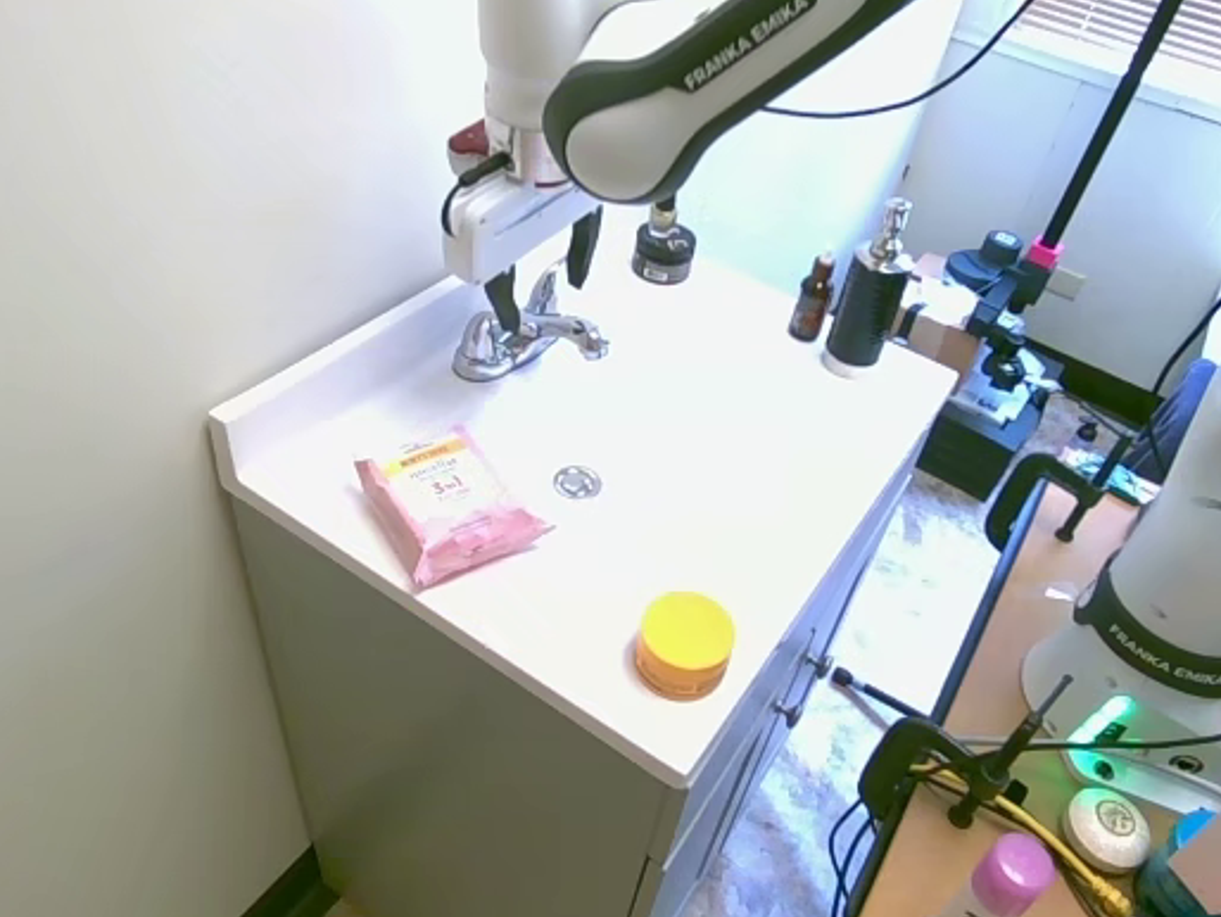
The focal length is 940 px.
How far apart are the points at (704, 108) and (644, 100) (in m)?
0.036
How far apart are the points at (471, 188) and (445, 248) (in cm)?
5.9
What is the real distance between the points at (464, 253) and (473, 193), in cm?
4.7
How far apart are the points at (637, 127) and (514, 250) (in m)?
0.228
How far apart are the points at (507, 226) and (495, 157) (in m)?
0.055
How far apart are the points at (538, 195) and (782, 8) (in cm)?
29.5
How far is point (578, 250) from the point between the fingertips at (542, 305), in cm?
6.3
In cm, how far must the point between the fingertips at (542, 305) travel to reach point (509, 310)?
6.5
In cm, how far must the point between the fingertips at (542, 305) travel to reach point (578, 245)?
6.7
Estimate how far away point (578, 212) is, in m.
0.814
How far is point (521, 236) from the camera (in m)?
0.771
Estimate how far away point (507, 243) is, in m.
0.762
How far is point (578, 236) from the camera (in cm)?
86.0
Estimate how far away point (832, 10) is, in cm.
51.5
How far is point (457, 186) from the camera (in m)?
0.702
